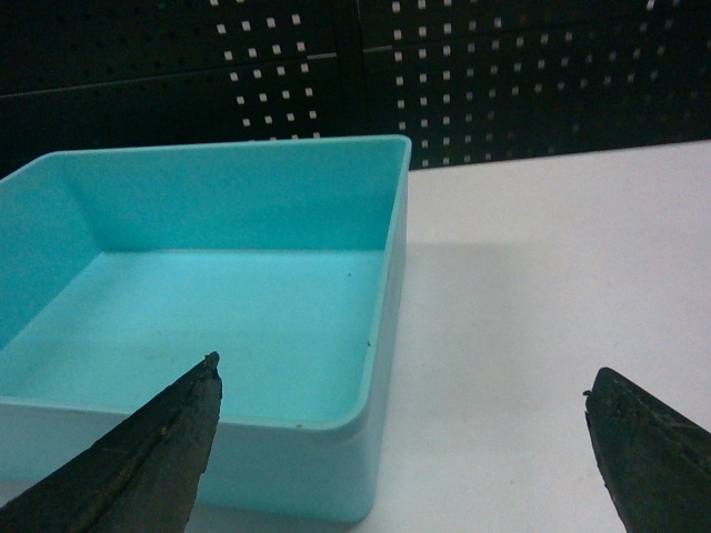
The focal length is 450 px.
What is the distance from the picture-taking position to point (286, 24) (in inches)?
25.28

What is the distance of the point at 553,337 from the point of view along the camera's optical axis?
0.305 m

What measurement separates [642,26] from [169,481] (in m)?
0.848

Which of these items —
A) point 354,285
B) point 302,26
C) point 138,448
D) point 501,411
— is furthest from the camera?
point 302,26

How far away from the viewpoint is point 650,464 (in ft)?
0.257

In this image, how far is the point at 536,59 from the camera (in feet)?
2.260

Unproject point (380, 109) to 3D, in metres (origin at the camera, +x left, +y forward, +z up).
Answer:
(-0.028, 0.721, 0.272)

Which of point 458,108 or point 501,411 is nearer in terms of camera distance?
point 501,411

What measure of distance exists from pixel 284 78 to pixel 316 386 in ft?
1.812

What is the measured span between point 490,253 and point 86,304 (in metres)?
0.355

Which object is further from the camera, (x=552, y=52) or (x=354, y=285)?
(x=552, y=52)

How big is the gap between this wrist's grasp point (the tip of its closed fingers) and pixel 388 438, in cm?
17.2

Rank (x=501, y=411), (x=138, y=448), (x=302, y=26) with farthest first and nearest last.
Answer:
(x=302, y=26) → (x=501, y=411) → (x=138, y=448)

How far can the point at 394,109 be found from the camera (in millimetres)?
722

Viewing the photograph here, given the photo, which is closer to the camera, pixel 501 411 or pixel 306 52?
pixel 501 411

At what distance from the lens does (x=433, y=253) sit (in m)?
0.391

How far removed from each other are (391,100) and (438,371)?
0.547m

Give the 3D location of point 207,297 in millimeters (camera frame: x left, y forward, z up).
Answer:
(131, 373, -17)

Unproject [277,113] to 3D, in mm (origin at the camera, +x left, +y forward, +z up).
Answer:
(139, 715, 263)

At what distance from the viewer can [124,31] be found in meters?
0.643

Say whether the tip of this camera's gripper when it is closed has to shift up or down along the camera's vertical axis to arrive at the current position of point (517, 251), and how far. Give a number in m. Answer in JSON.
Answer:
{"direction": "up", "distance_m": 0.044}

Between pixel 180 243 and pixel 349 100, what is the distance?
404 mm

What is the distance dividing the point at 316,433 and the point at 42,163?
38.7 cm

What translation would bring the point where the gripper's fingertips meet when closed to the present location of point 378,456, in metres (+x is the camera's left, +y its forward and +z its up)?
(0.001, 0.137, -0.074)

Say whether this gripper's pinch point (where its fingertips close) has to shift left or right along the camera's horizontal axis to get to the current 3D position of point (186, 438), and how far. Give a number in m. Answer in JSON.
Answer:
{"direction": "left", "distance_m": 0.042}

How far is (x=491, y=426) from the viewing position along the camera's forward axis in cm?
25.8

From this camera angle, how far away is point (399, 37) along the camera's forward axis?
664mm
